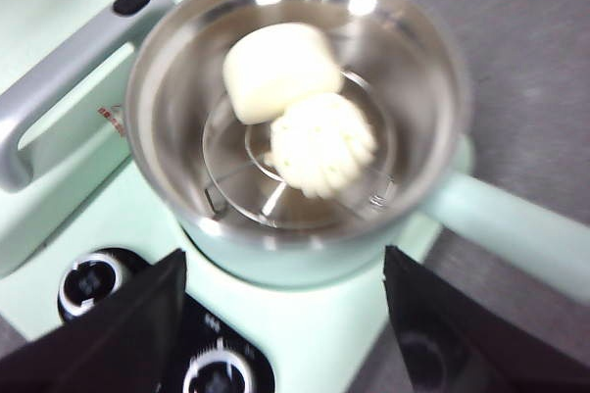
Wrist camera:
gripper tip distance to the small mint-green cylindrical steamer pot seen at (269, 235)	0.05 metres.
